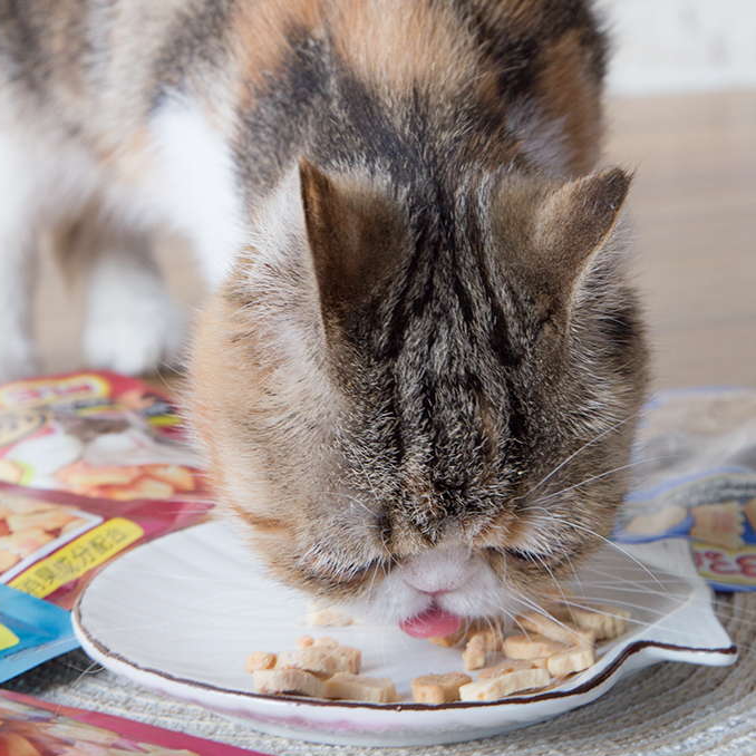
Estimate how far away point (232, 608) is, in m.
0.710
